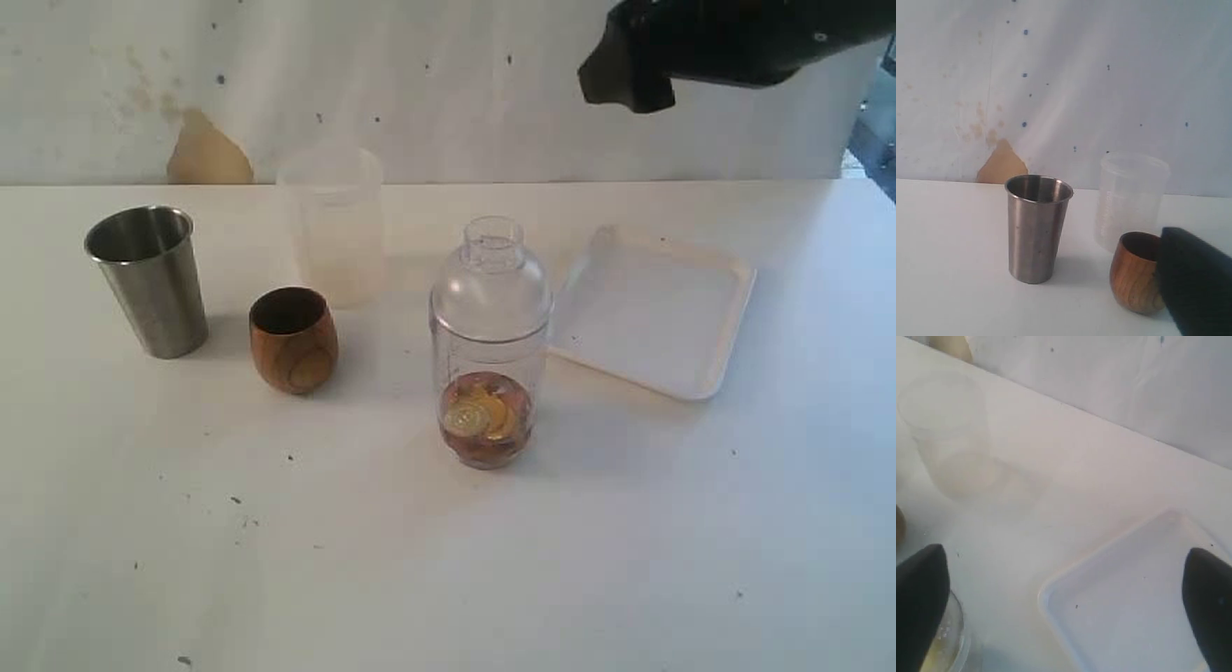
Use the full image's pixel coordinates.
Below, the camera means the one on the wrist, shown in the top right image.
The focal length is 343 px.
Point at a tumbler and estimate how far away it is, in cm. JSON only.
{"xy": [1038, 227], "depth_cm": 41.2}
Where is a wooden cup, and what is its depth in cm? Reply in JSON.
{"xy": [1136, 272], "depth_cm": 38.9}
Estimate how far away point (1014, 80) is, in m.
0.697
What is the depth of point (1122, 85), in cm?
70.6
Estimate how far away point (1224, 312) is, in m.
0.085
